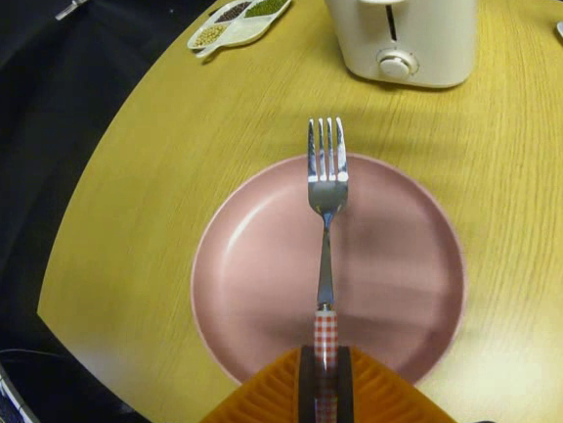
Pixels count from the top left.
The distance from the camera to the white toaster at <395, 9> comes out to 18.3 cm.
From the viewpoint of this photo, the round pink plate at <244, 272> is 25.5 cm away.
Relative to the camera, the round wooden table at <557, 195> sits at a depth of 18.3 cm.
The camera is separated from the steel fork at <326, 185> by 17.9 cm.
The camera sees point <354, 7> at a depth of 20.1 cm.
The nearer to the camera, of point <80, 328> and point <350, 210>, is point <350, 210>.
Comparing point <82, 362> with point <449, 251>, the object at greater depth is point <82, 362>.
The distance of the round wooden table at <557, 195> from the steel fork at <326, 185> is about 18.8 cm.
